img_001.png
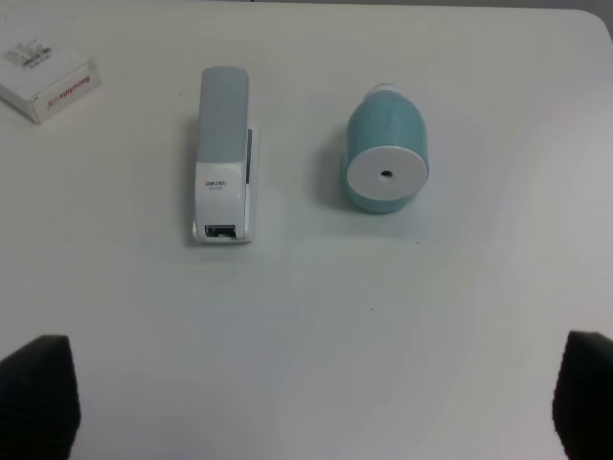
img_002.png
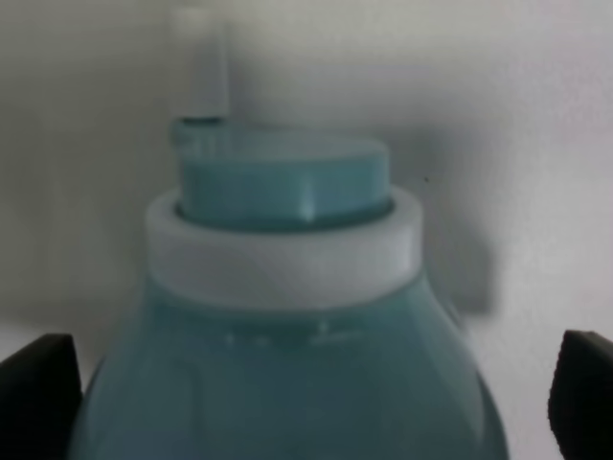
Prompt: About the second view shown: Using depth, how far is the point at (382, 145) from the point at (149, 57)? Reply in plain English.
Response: Approximately 2.0 inches.

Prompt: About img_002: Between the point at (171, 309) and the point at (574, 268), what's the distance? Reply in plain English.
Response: Roughly 3.7 inches in a straight line.

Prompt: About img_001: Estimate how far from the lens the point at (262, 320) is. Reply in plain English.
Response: The depth is 16.5 inches.

